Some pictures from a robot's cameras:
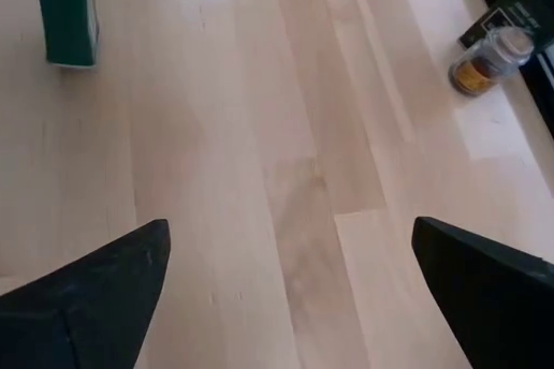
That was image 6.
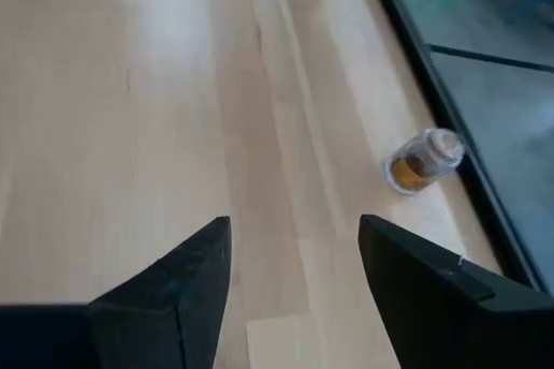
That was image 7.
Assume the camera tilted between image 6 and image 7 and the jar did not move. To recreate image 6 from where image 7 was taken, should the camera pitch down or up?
Down.

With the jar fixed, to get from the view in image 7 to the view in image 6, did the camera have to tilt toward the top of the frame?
No.

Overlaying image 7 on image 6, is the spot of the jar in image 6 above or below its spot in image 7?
Above.

